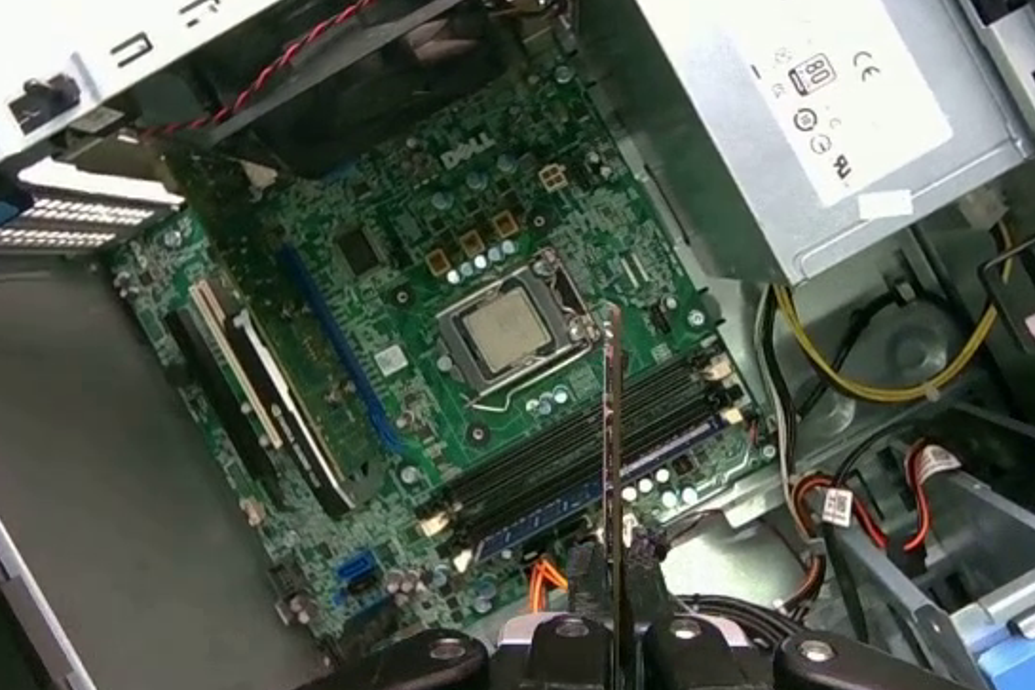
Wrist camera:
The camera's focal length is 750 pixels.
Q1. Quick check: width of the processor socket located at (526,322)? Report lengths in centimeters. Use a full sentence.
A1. To grasp the processor socket located at (526,322), the gripper must open about 6.7 cm.

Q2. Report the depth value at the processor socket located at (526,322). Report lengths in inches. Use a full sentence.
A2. From where the picture was taken, the processor socket located at (526,322) is about 14.0 in away.

